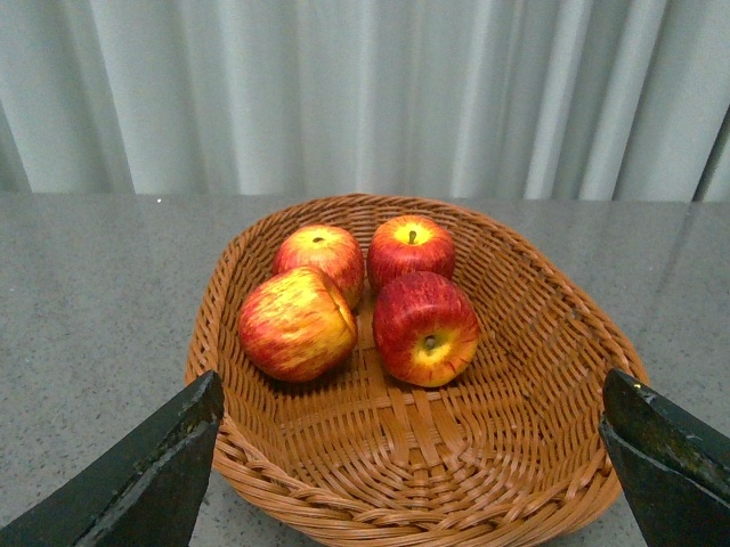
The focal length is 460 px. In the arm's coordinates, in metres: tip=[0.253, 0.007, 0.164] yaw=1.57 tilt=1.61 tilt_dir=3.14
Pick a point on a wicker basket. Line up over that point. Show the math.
Wicker basket: at (548, 433)
Going straight down, the gripper lands: below the picture
Error right in the picture ≈ 0.098 m
Error up in the picture ≈ 0.105 m
Picture right, in the arm's axes = (cos(yaw), sin(yaw)) = (cos(1.57), sin(1.57)) = (0.001, 1.000)
Picture up, in the arm's axes = (-sin(yaw), cos(yaw)) = (-1.000, 0.001)
Move = error right × picture right + error up × picture up = 0.098 × (0.001, 1.000) + 0.105 × (-1.000, 0.001) = (-0.105, 0.098) m
Goal = tip + move = (0.253, 0.007) + (-0.105, 0.098) = (0.148, 0.105) m
Distance to move = √((-0.105)² + 0.098²) = 0.144 m
Already lined up (within 0.02 m)? 0.144 ≥ 0.02, so no
